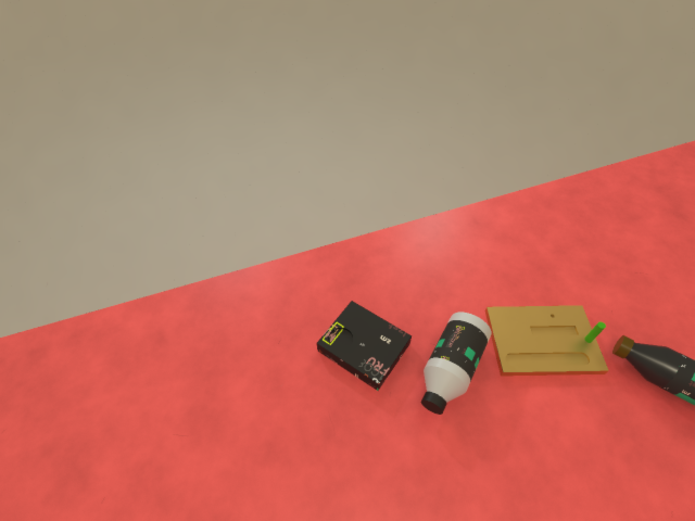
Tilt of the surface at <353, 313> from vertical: 90 deg
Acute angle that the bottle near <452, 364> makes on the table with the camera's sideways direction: 59 deg
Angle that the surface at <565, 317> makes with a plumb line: 90 deg
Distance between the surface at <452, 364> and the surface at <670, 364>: 11.2 inches
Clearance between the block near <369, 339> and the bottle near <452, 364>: 1.4 inches
